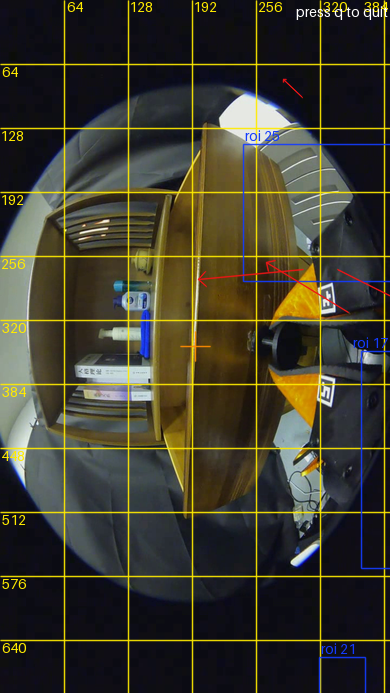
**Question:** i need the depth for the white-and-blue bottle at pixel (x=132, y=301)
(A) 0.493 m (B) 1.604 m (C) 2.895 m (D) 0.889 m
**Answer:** A

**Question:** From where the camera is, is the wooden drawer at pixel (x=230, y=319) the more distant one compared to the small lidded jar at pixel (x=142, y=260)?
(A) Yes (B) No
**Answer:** B

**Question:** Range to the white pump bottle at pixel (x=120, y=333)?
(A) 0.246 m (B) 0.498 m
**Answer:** B

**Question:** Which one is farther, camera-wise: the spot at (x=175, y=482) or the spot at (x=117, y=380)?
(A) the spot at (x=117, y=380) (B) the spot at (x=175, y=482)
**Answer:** B

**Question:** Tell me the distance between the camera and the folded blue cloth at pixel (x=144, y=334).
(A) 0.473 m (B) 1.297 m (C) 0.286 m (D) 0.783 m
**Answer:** A

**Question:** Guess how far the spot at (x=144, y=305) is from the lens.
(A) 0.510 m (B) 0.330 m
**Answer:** A

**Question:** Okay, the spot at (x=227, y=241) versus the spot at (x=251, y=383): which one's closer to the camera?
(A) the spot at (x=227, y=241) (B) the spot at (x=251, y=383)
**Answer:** A

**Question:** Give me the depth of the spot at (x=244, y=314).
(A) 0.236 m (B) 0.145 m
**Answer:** B

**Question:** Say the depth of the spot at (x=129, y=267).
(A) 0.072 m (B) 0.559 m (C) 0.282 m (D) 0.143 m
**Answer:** B

